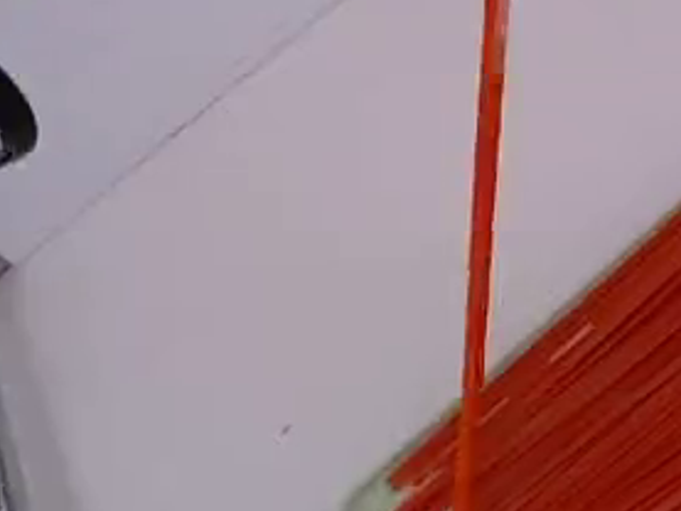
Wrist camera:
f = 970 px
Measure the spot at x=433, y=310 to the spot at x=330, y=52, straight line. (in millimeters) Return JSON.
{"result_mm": 306}
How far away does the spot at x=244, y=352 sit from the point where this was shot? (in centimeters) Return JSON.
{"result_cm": 64.0}
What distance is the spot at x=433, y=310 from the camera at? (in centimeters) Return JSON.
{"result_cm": 57.9}
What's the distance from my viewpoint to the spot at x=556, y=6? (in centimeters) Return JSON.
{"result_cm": 69.2}
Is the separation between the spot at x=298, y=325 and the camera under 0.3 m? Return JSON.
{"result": false}
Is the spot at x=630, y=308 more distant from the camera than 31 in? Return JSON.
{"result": false}
